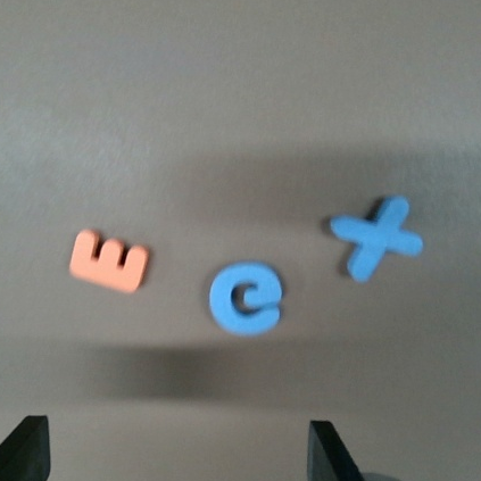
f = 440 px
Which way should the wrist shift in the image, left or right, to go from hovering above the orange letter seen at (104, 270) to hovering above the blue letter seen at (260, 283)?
right
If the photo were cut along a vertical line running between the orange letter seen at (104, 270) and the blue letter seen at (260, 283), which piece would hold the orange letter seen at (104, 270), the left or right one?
left
